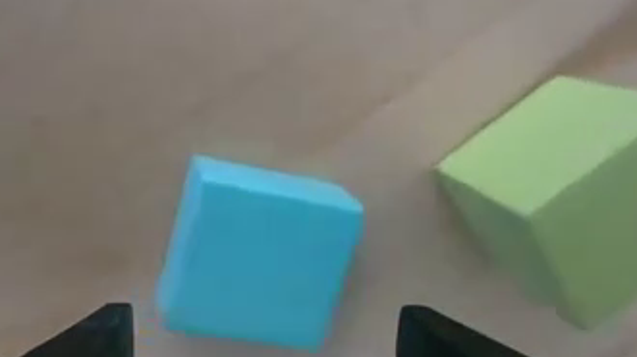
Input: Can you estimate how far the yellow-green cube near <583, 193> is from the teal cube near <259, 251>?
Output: around 0.051 m
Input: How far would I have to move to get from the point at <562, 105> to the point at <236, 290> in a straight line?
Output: around 0.067 m
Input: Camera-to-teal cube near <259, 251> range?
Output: around 0.108 m
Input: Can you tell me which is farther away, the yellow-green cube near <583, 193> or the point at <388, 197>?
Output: the point at <388, 197>
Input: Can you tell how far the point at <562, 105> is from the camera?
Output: around 0.121 m
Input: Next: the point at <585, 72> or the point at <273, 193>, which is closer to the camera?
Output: the point at <273, 193>
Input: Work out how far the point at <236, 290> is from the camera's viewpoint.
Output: around 0.109 m
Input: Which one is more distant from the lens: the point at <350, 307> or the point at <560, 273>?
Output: the point at <350, 307>
